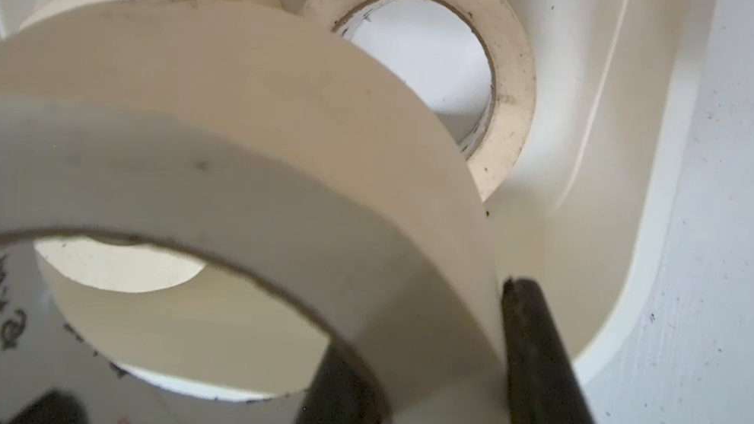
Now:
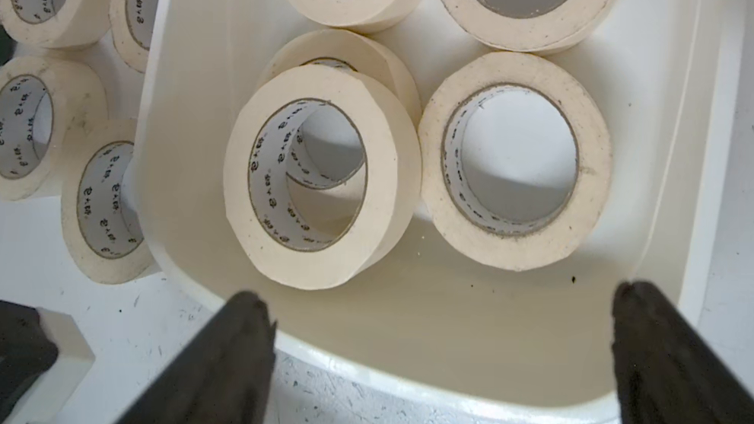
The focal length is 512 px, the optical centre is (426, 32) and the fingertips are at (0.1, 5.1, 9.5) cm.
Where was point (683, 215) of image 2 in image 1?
[629, 152]
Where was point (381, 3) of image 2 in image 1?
out of view
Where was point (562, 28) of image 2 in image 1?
out of view
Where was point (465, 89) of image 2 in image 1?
[343, 3]
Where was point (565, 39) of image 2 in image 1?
out of view
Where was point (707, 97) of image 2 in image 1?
[675, 8]
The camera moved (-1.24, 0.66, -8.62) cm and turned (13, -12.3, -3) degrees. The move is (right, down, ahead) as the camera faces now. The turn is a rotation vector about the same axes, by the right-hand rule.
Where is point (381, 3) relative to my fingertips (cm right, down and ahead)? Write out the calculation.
Match in image 1: out of view, so can't triangulate
Estimated depth ≈ 33.8 cm
Right of the camera = (x - centre x) · depth / focal length = (381 - 426) · 33.8 / 512 = -3.0 cm
Down from the camera = (y - centre y) · depth / focal length = (3 - 32) · 33.8 / 512 = -1.9 cm
Offset = (right, down, depth) - fingertips = (-3.0, -1.9, 33.8) - (0.1, 5.1, 9.5) = (-3.1, -7.0, 24.3) cm
Between the fingers? no
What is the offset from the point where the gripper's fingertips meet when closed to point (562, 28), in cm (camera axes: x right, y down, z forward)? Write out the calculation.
Match in image 1: out of view, so can't triangulate
Estimated depth ≈ 29.6 cm
Right of the camera = (x - centre x) · depth / focal length = (562 - 426) · 29.6 / 512 = 7.9 cm
Down from the camera = (y - centre y) · depth / focal length = (28 - 32) · 29.6 / 512 = -0.2 cm
Offset = (right, down, depth) - fingertips = (7.9, -0.2, 29.6) - (0.1, 5.1, 9.5) = (7.8, -5.3, 20.1) cm
Between the fingers? no
